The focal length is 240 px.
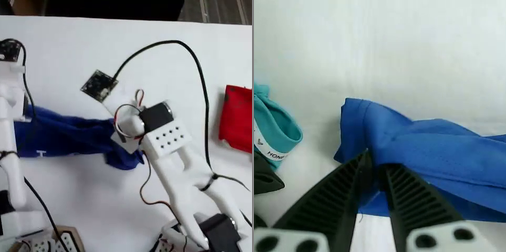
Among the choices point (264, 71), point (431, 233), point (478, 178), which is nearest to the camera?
point (431, 233)

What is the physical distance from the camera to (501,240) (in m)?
0.206

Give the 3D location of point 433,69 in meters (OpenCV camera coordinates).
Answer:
(0.044, -0.046, 0.196)

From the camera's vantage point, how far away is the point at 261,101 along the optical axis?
0.198 m

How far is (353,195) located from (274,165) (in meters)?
0.125

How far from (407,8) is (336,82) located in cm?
8.5

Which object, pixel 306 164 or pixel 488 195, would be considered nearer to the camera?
pixel 488 195

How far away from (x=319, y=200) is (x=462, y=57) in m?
0.159

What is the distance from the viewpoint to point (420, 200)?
94 mm

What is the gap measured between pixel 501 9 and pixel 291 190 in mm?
232

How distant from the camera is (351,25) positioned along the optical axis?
7.85 inches

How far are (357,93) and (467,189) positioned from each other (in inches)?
4.46

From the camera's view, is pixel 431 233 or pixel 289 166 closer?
pixel 431 233

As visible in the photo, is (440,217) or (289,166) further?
(289,166)

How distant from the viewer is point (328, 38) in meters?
0.202

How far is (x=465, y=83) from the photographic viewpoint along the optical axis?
0.195 m

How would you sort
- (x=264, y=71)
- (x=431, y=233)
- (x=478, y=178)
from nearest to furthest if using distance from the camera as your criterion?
(x=431, y=233), (x=478, y=178), (x=264, y=71)

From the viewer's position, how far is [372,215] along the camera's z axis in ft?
0.689

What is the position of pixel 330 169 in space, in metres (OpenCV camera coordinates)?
(-0.044, 0.038, 0.211)

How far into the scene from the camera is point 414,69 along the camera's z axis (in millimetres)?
197

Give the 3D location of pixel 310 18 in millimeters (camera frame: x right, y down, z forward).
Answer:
(-58, -91, 201)

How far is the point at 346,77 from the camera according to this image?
0.203 metres

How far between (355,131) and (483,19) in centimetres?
13.5
